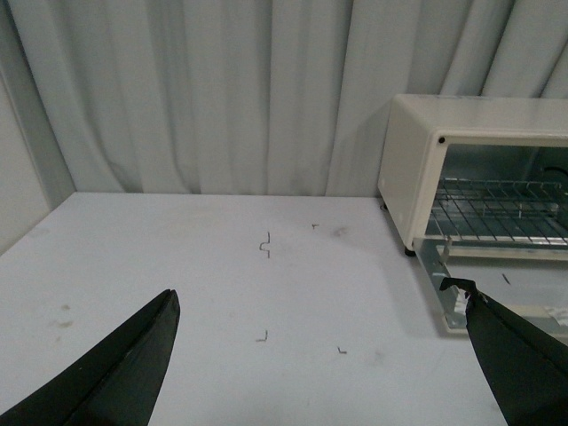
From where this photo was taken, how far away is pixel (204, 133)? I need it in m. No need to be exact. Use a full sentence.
In this image, the depth of pixel (204, 133) is roughly 0.61m.

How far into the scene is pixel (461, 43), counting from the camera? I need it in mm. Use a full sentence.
Relative to the camera, pixel (461, 43) sits at a depth of 535mm.

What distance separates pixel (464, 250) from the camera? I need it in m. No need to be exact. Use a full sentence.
In this image, the depth of pixel (464, 250) is roughly 0.46m.

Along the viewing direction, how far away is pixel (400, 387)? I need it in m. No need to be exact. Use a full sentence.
The depth of pixel (400, 387) is 0.35m.

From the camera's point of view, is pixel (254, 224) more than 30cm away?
Yes.

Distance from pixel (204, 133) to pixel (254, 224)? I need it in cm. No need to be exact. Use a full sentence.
A string stretched from pixel (254, 224) to pixel (204, 133) would measure 18cm.

